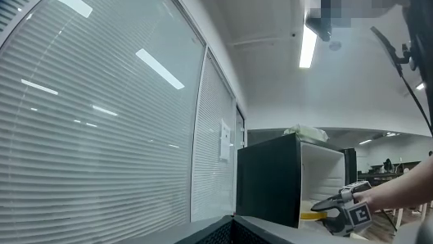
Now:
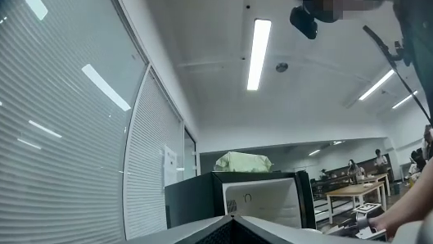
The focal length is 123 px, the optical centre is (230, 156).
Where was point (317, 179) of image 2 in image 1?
[364, 172]
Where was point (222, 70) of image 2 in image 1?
[272, 48]
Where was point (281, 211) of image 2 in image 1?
[326, 181]
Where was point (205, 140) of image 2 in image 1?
[253, 117]
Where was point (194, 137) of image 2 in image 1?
[243, 114]
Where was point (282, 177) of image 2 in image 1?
[335, 150]
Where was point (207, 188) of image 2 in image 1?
[290, 143]
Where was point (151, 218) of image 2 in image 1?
[208, 180]
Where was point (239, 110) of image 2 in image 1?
[289, 88]
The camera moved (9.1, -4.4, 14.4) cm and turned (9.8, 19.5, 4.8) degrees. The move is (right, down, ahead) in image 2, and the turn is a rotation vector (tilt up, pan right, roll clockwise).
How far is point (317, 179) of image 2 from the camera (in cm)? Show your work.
In image 1: (364, 172)
Lens distortion: too large to triangulate
Depth by eye ≈ 355.4 cm
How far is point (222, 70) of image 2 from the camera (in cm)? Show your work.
In image 1: (272, 48)
Lens distortion: too large to triangulate
Depth by eye ≈ 229.2 cm
